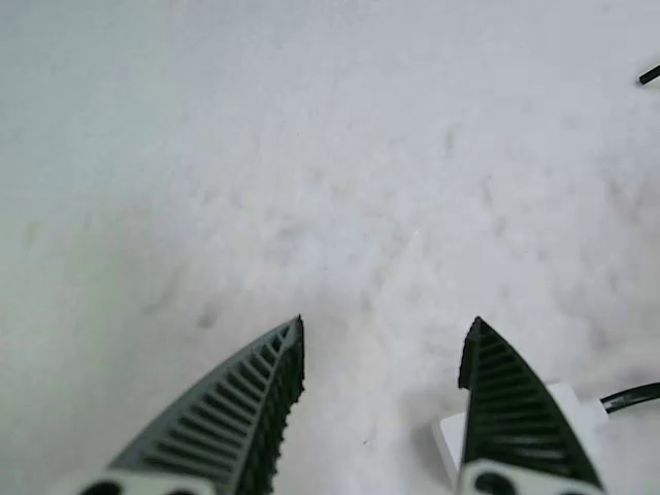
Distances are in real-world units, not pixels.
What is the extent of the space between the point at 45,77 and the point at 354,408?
220 millimetres

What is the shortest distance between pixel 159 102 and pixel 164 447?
0.181 m

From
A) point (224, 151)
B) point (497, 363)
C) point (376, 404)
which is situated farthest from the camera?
point (224, 151)

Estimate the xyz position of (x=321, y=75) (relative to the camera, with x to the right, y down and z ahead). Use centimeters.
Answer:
(0.1, -7.7, 21.9)

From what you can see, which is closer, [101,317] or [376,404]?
[376,404]

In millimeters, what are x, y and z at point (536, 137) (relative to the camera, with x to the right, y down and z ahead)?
(89, -43, 194)

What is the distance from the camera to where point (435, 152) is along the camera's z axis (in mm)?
197

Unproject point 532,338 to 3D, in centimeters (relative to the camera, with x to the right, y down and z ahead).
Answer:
(7.6, 3.4, 16.8)

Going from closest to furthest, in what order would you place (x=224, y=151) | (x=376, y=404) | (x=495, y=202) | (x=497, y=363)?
(x=497, y=363) < (x=376, y=404) < (x=495, y=202) < (x=224, y=151)

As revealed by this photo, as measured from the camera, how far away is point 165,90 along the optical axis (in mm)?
227

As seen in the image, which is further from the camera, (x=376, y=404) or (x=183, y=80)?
(x=183, y=80)

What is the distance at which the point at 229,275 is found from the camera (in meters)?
0.188

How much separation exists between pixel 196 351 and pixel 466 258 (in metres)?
0.109

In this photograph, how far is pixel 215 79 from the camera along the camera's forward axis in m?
0.225

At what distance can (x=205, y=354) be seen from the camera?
0.585ft

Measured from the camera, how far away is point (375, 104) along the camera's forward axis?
0.209 metres

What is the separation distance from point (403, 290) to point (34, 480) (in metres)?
0.152

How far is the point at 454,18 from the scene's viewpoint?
0.219 metres

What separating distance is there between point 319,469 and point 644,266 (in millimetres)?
138

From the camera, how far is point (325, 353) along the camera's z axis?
0.173m

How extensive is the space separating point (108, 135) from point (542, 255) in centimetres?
19.6

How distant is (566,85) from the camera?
200 mm

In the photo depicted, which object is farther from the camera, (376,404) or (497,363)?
(376,404)
